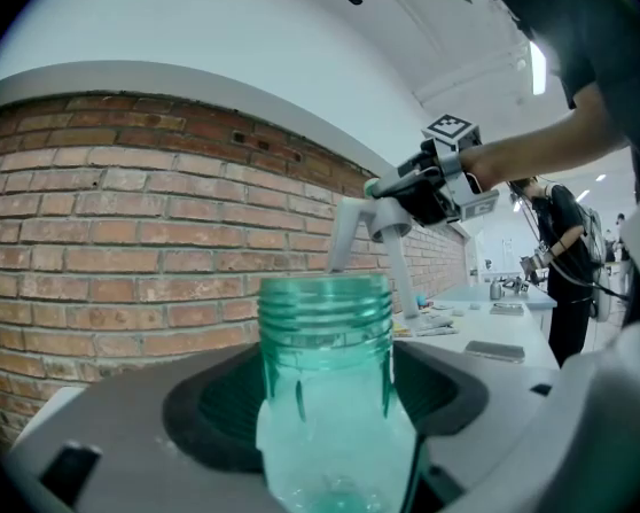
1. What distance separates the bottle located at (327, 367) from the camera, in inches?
2.6 in
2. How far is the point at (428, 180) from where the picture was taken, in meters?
0.219 m
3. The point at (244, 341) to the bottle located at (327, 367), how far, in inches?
15.8 in
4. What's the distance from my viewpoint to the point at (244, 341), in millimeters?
385 mm
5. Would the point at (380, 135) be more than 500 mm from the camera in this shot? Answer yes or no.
yes
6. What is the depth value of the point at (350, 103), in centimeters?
52.3 cm
